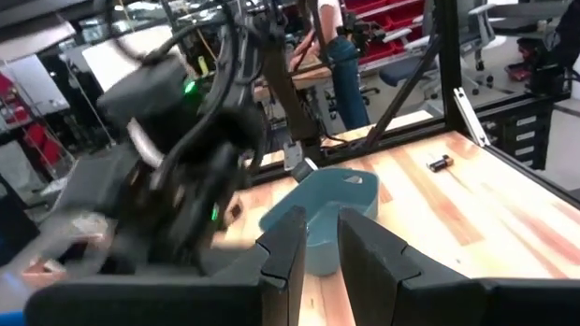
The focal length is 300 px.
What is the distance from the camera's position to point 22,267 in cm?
260.7

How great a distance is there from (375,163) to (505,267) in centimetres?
36.7

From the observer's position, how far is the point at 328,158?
0.78m

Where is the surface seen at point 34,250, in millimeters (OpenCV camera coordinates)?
(-2378, 818, 2814)

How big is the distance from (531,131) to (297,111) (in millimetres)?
584

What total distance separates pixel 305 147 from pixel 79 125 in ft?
15.65

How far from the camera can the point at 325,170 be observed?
0.60 meters

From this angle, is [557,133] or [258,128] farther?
[557,133]

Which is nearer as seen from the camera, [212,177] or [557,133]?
[212,177]

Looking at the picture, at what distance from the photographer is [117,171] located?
182 mm

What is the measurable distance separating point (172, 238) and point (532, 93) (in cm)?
87.2

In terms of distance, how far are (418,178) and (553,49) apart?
0.43 m

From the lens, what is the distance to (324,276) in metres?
0.46

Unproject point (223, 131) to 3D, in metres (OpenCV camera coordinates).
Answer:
(-0.060, -0.028, 0.272)

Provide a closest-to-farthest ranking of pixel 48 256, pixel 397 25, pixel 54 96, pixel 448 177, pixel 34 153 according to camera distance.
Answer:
pixel 48 256, pixel 448 177, pixel 397 25, pixel 34 153, pixel 54 96

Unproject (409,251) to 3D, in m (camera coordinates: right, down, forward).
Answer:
(0.027, 0.020, 0.068)

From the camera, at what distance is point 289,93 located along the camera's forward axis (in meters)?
0.61

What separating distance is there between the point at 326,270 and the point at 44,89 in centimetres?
484.0

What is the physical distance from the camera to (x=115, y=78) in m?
0.53

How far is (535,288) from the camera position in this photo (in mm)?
34

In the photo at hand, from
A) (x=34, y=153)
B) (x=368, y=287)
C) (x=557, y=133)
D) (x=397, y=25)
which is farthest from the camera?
(x=34, y=153)

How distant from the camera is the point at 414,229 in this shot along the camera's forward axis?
494 millimetres

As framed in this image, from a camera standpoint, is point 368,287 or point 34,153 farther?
point 34,153
